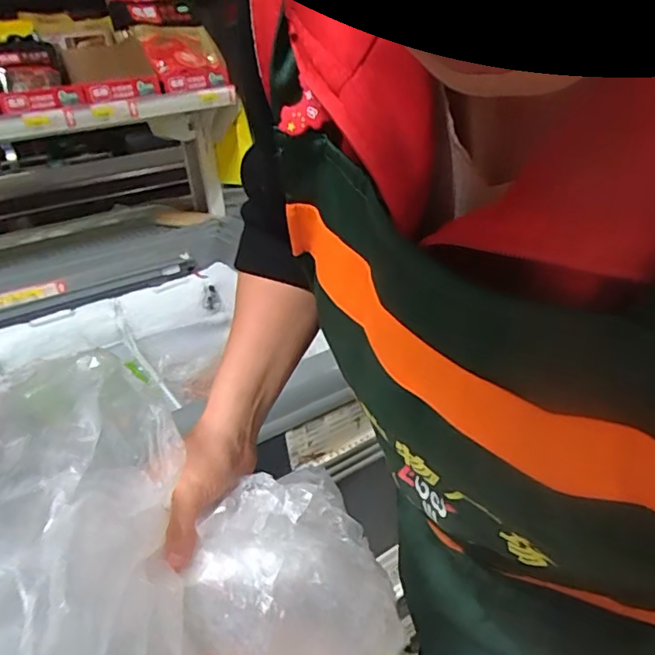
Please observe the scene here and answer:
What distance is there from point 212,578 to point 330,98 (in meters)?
0.314

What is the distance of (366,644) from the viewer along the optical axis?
385 mm

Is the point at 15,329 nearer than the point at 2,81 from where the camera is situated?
No

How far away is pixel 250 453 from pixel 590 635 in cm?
29.7

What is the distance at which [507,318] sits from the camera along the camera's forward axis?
19.2cm

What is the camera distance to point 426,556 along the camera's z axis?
0.597 m

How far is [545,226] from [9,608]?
0.299 m

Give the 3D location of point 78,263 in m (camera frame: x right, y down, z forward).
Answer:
(-0.619, -0.159, 1.335)

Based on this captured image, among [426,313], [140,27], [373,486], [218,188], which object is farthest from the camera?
[218,188]

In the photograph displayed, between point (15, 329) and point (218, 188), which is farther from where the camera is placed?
point (218, 188)

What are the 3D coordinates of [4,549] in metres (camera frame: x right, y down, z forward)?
(-0.168, 0.115, 0.279)

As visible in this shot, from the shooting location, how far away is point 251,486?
1.275 feet

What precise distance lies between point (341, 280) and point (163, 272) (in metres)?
1.157

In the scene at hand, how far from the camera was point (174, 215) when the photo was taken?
4.960ft

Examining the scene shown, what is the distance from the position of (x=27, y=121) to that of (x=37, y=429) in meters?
0.891

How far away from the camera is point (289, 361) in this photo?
0.466 metres

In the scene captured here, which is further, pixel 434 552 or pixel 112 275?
pixel 112 275

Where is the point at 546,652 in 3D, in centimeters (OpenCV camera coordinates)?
(18.8, 27.8, 45.9)

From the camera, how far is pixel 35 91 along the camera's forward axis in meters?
1.016

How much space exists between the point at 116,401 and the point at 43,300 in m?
1.003

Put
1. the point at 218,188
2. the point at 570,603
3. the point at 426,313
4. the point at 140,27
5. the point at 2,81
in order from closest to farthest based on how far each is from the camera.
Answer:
the point at 426,313, the point at 570,603, the point at 2,81, the point at 140,27, the point at 218,188

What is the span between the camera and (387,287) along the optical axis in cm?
24.5

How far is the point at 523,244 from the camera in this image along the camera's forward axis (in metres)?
0.166
